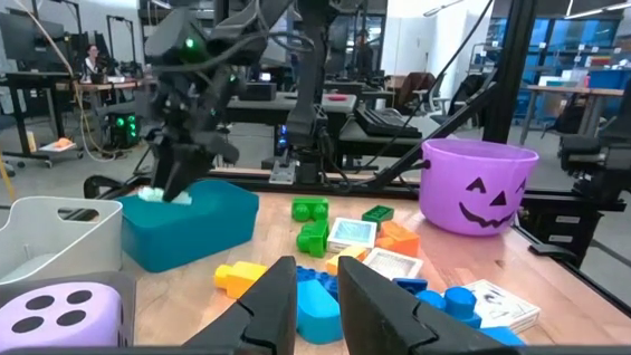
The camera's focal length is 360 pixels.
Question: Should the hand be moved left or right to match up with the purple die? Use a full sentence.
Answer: Relative to my fingers, the purple die is on my left.

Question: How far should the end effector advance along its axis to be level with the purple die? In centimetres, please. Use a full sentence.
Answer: The approach depth from the fingertips to the purple die is about 10.7 cm.

